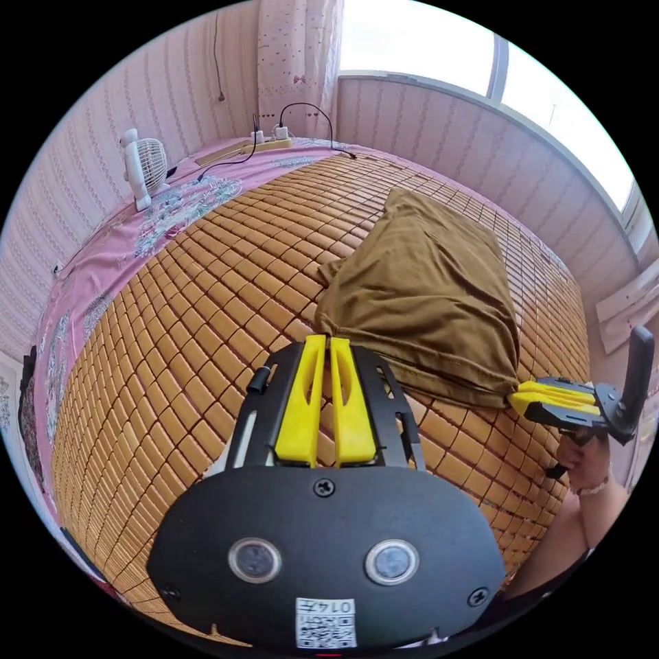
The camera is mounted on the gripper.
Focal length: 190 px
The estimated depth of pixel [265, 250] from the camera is 24.7 cm.
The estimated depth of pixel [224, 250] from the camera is 24.9 cm.
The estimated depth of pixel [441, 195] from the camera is 35.0 cm.
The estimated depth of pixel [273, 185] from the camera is 34.2 cm.
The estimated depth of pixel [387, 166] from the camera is 40.8 cm.
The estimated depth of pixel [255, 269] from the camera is 23.2 cm.
